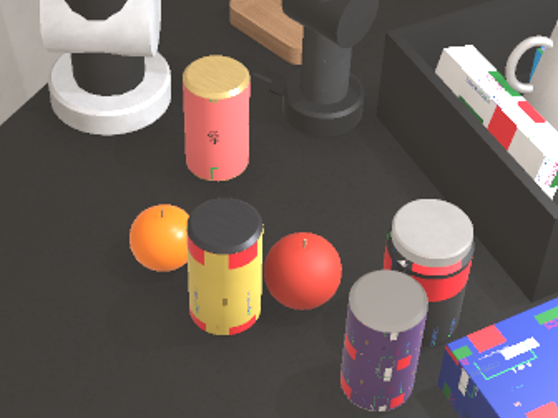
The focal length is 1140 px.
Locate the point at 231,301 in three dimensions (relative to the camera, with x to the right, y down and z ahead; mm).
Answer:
(-42, 82, 1027)

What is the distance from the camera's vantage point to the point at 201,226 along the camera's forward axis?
1.00m

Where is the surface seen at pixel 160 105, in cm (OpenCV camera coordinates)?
(-12.9, -11.3, 125.5)

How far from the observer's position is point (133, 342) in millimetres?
1061

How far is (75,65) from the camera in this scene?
1228 mm

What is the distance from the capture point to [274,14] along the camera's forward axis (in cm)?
140.2

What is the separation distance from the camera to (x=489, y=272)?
1.13 metres

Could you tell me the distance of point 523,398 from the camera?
953 millimetres

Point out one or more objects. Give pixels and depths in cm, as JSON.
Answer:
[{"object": "can", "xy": [382, 339], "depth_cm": 93.4}]

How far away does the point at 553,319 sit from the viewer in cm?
101.1

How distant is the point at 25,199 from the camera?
1.18 metres
